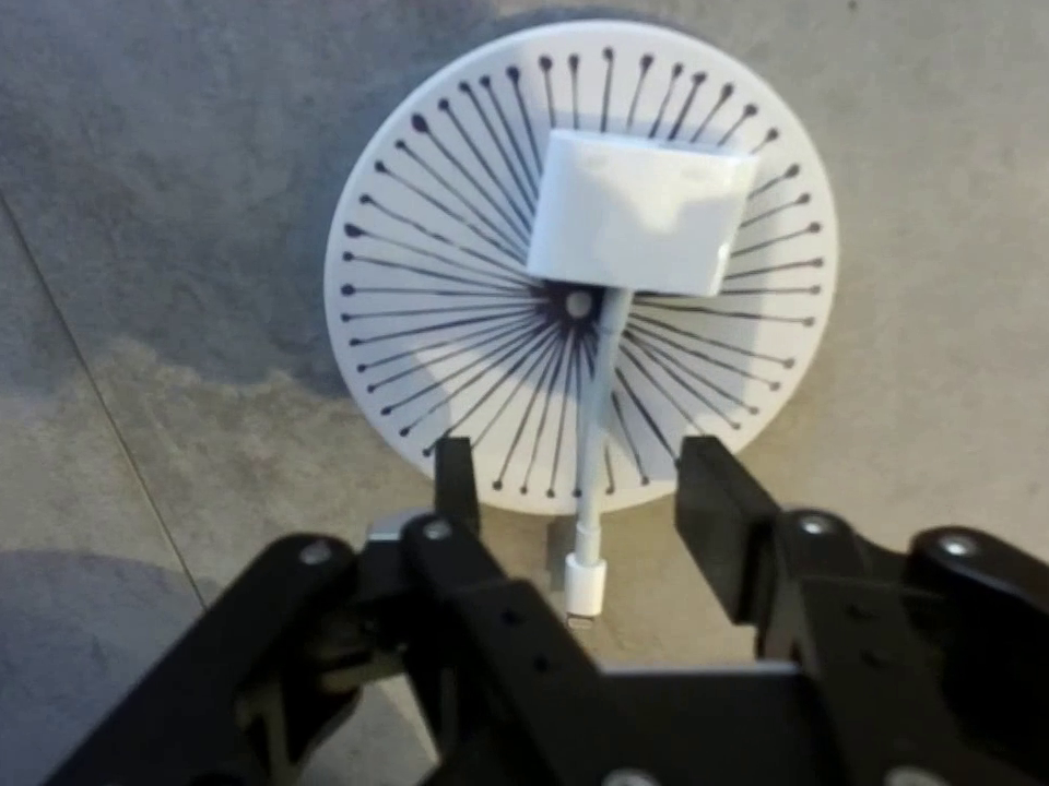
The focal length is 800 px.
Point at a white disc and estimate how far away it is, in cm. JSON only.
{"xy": [462, 336], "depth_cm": 16.6}
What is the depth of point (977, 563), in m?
0.113
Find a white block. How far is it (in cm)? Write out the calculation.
Location: (641, 200)
Edge pixels: (540, 200), (735, 230)
Size in the image = √((735 − 540)² + (230 − 200)²) = 197 px
Physical size ≈ 3.7 cm
Distance = focal length × physical size / size in the image = 800 × 3.7 / 197 = 15.0 cm
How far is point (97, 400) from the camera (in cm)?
18.4
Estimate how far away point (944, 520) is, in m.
0.193
